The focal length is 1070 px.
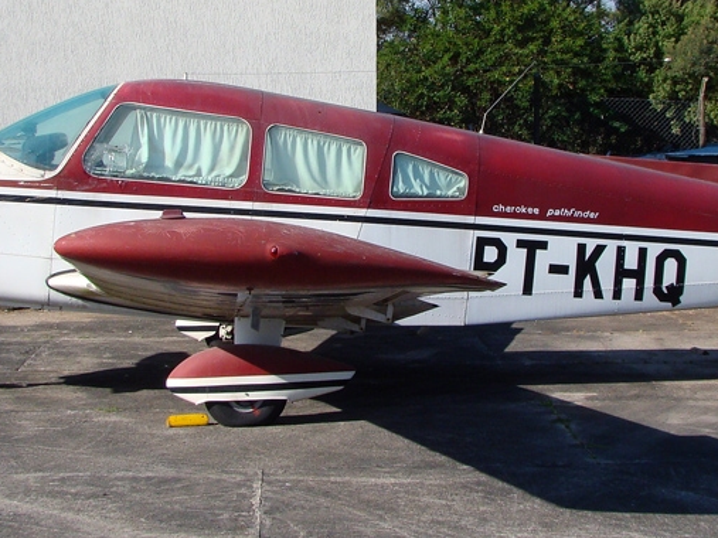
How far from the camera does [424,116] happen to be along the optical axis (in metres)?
17.2

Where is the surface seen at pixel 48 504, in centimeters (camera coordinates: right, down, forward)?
(-151, 115, 539)

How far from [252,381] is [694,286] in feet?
10.6

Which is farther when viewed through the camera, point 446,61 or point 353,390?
point 446,61

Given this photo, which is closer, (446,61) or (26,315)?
(26,315)

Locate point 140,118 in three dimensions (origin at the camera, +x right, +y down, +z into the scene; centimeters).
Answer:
(-138, -96, 681)

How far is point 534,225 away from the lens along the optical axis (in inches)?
287

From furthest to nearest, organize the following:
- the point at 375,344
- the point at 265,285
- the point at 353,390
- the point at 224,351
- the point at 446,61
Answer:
the point at 446,61 > the point at 375,344 > the point at 353,390 > the point at 224,351 > the point at 265,285

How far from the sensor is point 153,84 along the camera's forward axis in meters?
6.89

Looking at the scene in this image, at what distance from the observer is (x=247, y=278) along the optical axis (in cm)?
526

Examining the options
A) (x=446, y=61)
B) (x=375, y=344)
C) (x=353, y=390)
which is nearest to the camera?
(x=353, y=390)

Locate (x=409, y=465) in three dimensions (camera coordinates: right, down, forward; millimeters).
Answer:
(292, 1107, 6137)

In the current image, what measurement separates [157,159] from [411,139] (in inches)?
65.4

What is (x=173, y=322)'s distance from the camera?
26.0 feet

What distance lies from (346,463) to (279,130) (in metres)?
2.17

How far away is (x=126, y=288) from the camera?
19.9ft

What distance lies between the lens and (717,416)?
717 cm

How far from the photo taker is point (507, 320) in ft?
24.4

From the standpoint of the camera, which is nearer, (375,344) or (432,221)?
(432,221)

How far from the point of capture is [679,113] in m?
19.5

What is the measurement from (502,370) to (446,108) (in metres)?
9.20

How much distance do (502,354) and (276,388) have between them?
10.3 feet

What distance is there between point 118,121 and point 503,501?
3340mm
